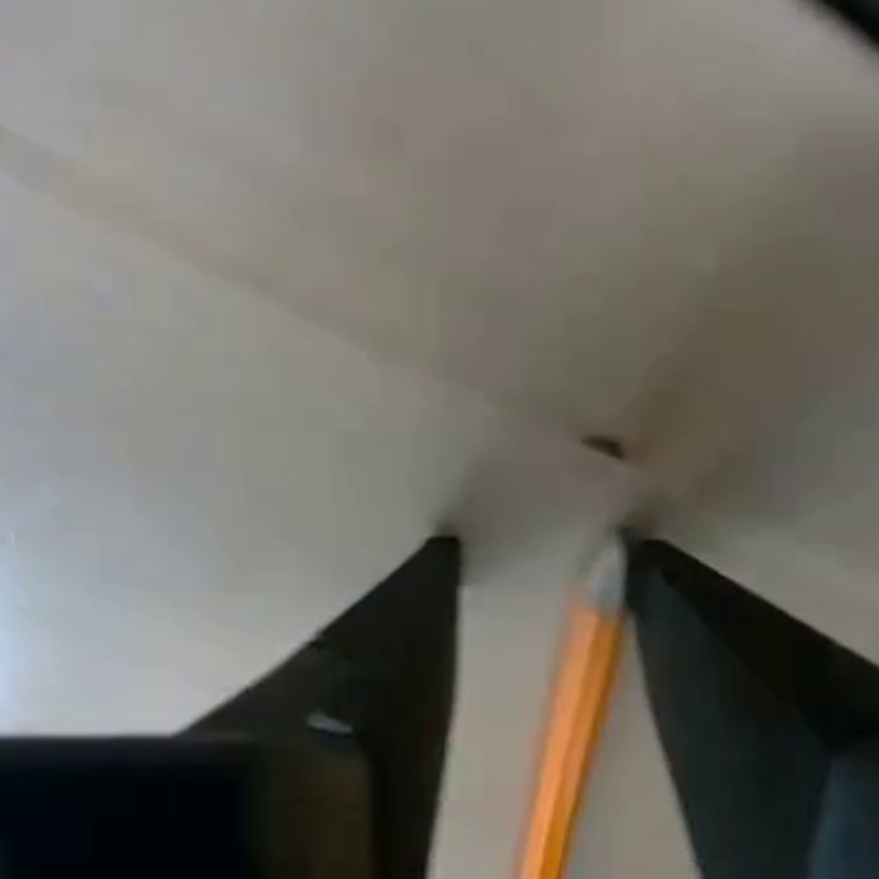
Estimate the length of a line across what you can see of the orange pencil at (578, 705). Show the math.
True span ≈ 1.0 cm
Endpoints: (550, 699), (610, 713)
Span in the image = √((610 − 550)² + (713 − 699)²) = 62 px
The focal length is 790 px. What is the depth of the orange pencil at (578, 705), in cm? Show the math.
Depth = focal length × true span / span in the image = 790 × 1.0 / 62 = 12.7 cm
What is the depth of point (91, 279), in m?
0.081
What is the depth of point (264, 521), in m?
0.097
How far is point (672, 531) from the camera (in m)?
0.105
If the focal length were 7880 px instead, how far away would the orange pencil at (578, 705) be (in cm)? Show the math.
Depth = focal length × true span / span in the image = 7880 × 1.0 / 62 = 127.1 cm
